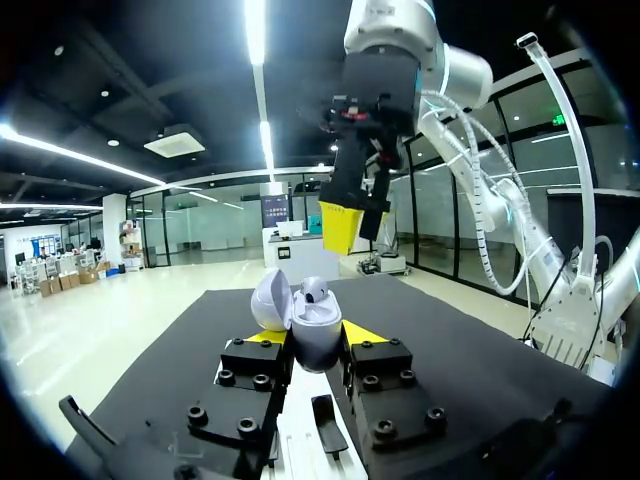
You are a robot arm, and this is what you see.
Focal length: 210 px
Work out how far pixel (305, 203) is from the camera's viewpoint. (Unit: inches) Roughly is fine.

Approximately 193 inches.

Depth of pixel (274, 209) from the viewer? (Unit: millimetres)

Approximately 4085 millimetres.

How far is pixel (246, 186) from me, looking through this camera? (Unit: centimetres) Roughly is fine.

Approximately 472 centimetres.

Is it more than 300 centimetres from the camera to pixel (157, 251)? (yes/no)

Yes.

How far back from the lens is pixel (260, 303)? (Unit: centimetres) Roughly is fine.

Approximately 11 centimetres.

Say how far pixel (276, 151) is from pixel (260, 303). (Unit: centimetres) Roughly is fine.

Approximately 453 centimetres.

